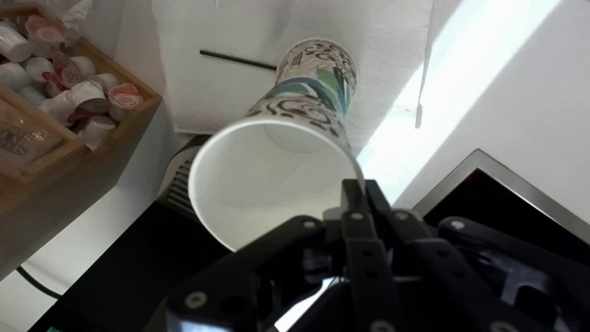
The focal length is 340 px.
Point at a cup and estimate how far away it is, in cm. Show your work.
Location: (15, 45)
Opposite edges: (16, 30), (16, 62)
Size in the image = 62 - 30 = 32 px
Physical size ~ 3.2 cm
Distance = focal length * physical size / size in the image = 340 * 3.2 / 32 = 34.0 cm
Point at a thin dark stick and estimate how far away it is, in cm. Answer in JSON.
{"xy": [208, 53], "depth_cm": 36.8}
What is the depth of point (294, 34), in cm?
34.4
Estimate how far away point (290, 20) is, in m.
0.34
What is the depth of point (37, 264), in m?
0.63
